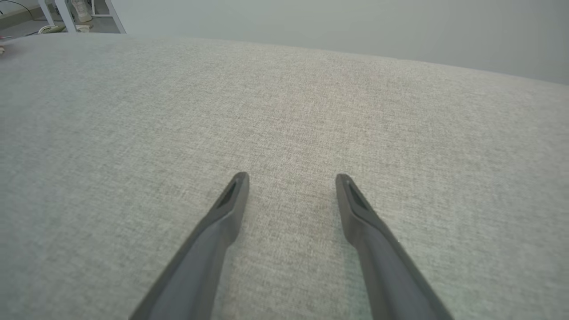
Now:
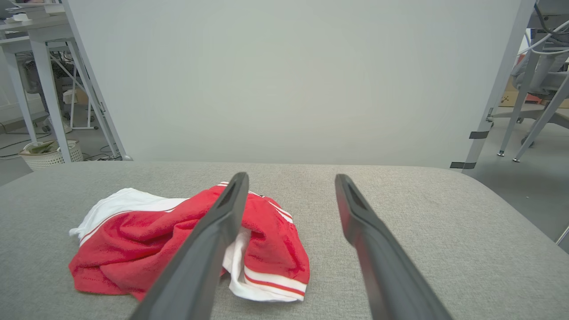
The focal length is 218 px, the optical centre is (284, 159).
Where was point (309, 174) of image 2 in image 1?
[381, 67]
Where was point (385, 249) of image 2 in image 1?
on the gripper
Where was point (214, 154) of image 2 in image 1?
[231, 39]
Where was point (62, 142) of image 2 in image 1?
[69, 24]
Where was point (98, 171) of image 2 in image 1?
[53, 40]
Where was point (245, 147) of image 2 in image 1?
[274, 30]
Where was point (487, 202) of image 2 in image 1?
out of view
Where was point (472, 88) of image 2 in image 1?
out of view
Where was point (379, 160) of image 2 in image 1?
[488, 72]
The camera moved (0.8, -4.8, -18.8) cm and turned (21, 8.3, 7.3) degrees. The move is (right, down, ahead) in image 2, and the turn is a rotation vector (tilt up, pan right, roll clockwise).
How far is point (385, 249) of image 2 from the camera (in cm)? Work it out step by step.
Match in image 1: it moves with the camera, so can't triangulate
Depth ~ 6.7 cm
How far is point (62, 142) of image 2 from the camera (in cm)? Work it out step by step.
Match in image 1: (69, 24)
Lens distortion: too large to triangulate
Depth ~ 106.4 cm
